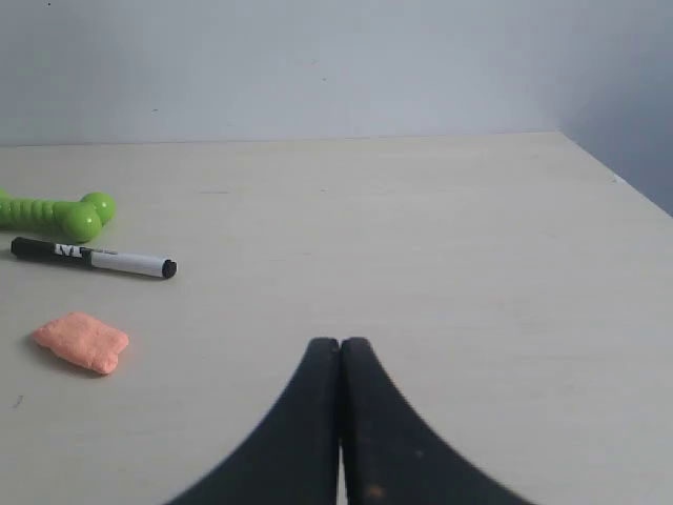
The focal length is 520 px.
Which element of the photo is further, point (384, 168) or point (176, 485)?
point (384, 168)

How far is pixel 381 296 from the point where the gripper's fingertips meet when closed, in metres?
0.301

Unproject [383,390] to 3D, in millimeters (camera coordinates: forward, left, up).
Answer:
(92, -9, -28)

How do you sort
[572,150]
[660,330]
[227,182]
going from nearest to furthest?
[660,330] < [227,182] < [572,150]

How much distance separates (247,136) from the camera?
26.60 inches

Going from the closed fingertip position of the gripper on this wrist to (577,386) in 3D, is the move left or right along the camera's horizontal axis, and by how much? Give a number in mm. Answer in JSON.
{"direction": "right", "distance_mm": 160}

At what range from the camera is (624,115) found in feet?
2.388

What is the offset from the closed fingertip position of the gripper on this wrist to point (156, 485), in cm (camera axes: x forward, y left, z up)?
(16.2, 9.8, -10.2)

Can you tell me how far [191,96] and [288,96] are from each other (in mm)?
118

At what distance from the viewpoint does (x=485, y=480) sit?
67 mm

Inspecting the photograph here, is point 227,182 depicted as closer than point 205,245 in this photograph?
No

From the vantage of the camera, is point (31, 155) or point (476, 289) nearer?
point (476, 289)

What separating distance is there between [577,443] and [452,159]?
0.399 meters

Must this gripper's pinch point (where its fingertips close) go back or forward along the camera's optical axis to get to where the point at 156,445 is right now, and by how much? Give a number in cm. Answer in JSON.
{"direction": "forward", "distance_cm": 18.1}

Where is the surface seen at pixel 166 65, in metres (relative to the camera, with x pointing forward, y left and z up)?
(0.614, 0.198, 0.196)

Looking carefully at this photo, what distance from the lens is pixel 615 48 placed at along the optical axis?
0.671 meters

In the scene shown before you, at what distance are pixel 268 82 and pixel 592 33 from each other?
0.409 meters

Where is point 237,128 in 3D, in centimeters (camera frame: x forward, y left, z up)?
(66.9, 12.6, 13.4)

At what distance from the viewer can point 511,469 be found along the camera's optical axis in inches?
11.62

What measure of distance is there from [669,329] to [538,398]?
0.139 meters

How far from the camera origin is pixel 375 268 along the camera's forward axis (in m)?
0.450

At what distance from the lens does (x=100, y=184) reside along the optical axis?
1.861ft

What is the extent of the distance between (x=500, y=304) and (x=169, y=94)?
45.7 cm

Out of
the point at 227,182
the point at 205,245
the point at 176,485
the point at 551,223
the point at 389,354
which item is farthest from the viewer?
the point at 227,182

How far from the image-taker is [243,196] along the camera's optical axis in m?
0.553

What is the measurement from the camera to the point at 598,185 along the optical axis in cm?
59.7

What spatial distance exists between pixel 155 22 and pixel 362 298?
402 millimetres
